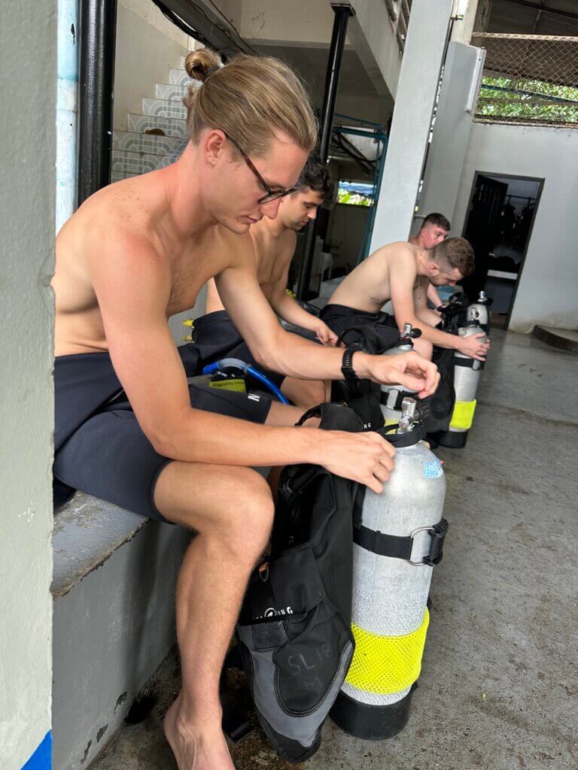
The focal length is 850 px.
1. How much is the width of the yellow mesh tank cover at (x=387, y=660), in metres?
0.182 m
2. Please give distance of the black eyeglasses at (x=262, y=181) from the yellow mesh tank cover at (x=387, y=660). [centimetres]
99.1 cm
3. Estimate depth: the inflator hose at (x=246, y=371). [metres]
2.395 m
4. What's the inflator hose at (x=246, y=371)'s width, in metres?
0.028 m
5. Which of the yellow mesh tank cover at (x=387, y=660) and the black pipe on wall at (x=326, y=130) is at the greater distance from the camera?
the black pipe on wall
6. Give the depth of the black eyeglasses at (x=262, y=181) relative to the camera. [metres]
1.548 m
